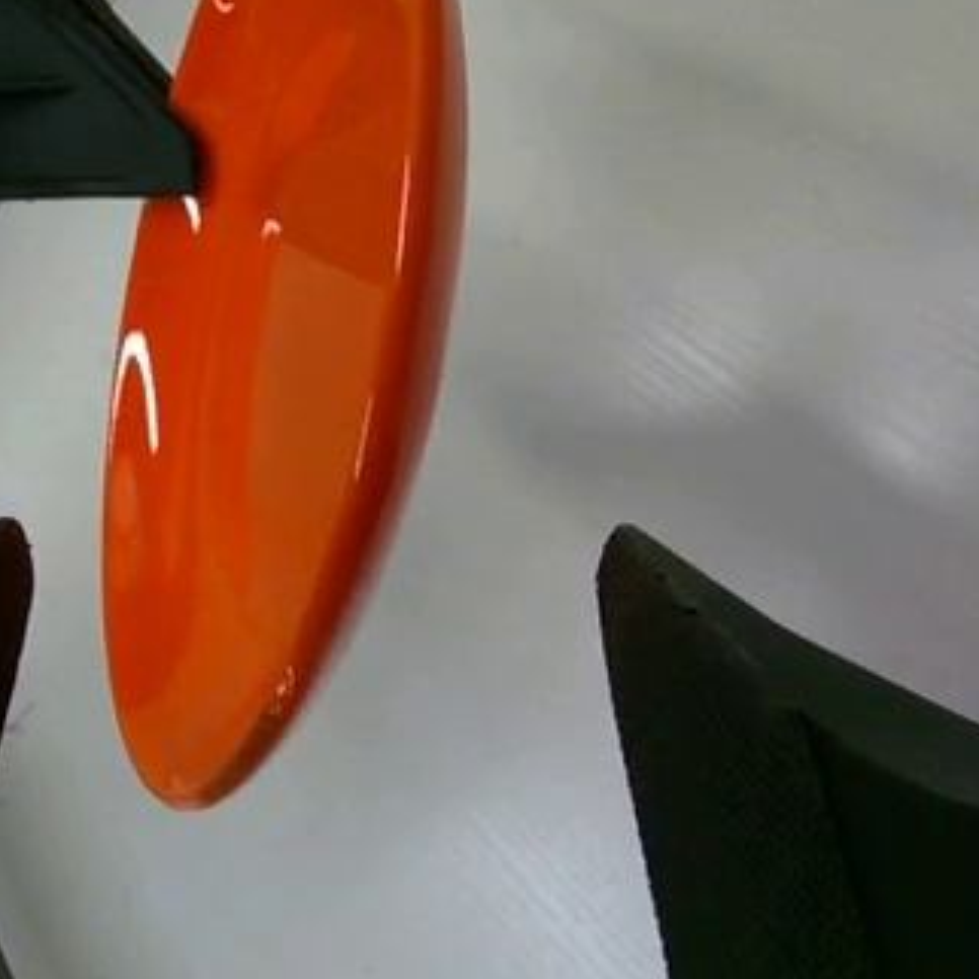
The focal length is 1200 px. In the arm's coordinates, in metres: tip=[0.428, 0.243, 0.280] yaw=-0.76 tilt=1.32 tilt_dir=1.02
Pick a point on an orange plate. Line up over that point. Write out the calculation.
Orange plate: at (287, 314)
Where the gripper would land: (924, 718)
Gap right in the image ≈ -0.035 m
Gap up in the image ≈ 0.053 m
Image right, in the arm's axes = (cos(yaw), sin(yaw)) = (cos(-0.76), sin(-0.76)) = (0.725, -0.689)
Image up, in the arm's axes = (-sin(yaw), cos(yaw)) = (0.689, 0.725)
Move = gap right * image right + gap up * image up = -0.035 * (0.725, -0.689) + 0.053 * (0.689, 0.725) = (0.011, 0.063) m
Target = tip + move = (0.428, 0.243) + (0.011, 0.063) = (0.439, 0.306) m
Distance to move = sqrt(0.011^2 + 0.063^2) = 0.064 m
Lined up already (within 0.02 m)? 0.064 >= 0.02, so no
